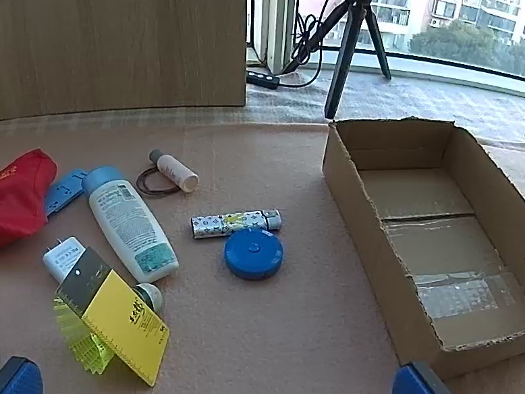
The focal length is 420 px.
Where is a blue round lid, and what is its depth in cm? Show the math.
Position in the image: (252, 253)
Edge pixels: (224, 254), (283, 254)
Apparent size = 283 − 224 = 59 px
Actual size ≈ 4.9 cm
Distance from the camera = focal length × actual size / apparent size = 420 × 4.9 / 59 = 34.9 cm
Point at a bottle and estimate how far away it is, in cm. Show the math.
Position in the image: (132, 232)
Edge pixels: (107, 237), (149, 210)
Apparent size = √((149 − 107)² + (237 − 210)²) = 50 px
Actual size ≈ 4.5 cm
Distance from the camera = focal length × actual size / apparent size = 420 × 4.5 / 50 = 37.8 cm
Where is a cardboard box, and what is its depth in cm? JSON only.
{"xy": [474, 284], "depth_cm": 32.4}
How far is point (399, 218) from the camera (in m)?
0.381
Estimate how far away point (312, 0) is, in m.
0.541
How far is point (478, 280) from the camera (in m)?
0.326
